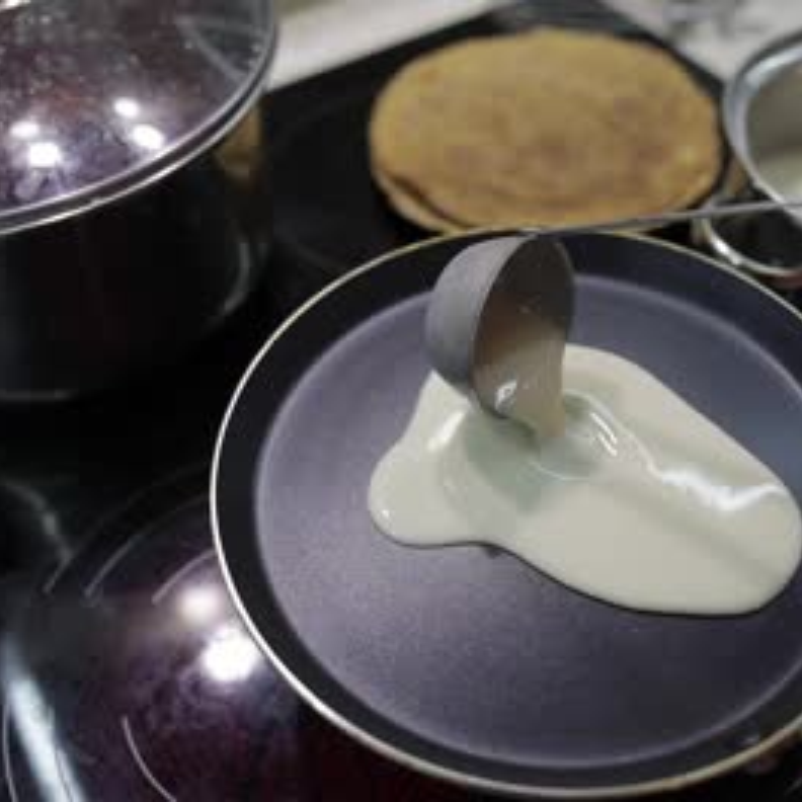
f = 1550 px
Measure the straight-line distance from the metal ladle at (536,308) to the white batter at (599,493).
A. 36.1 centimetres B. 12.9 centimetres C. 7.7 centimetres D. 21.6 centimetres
C
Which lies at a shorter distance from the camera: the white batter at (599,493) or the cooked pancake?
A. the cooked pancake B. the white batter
B
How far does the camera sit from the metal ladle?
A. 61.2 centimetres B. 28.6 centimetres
A
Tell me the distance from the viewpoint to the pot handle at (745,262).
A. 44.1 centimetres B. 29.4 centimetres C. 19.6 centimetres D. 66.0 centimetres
D
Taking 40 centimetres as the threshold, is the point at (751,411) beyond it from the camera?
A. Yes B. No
A
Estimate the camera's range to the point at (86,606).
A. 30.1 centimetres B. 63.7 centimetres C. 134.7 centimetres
B
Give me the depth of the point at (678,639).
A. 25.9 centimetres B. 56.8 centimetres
B
